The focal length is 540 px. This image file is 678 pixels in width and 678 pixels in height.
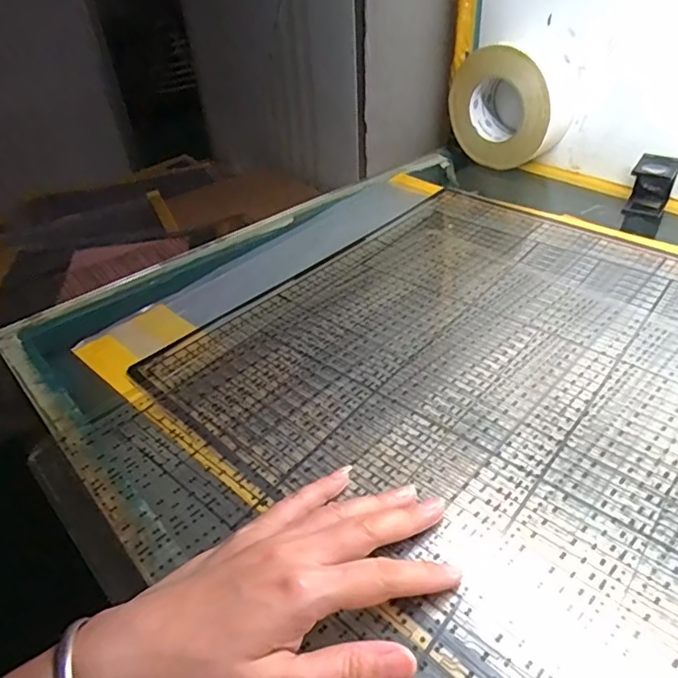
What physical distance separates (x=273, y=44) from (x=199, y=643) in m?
1.188

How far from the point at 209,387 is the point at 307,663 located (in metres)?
0.215

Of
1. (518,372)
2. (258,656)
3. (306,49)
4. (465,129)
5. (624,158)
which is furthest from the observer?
(306,49)

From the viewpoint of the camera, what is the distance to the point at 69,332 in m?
0.491

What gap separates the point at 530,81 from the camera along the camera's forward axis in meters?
0.618

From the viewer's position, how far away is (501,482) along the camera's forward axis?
1.042ft

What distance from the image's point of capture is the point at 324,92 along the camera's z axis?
119.8 centimetres

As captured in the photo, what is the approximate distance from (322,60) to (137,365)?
0.964m

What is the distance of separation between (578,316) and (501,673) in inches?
11.43

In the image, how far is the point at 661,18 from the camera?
1.816ft

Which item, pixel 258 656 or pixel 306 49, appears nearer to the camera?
pixel 258 656

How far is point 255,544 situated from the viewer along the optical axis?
26.7 centimetres

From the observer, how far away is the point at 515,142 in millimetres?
673

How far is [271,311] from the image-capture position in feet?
1.546

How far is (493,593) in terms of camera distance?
26.7 centimetres

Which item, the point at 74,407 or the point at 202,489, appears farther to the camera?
the point at 74,407

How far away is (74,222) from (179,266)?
76.0 cm

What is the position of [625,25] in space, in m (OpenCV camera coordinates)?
(0.307, -0.335, 0.576)

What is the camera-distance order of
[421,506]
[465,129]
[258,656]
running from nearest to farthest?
[258,656], [421,506], [465,129]

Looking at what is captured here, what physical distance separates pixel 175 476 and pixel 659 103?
611 mm

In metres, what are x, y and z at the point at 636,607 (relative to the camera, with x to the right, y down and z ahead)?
(0.143, 0.129, 0.258)

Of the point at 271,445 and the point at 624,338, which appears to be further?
the point at 624,338

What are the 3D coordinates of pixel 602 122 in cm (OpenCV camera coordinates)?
(30.8, -25.4, 63.0)
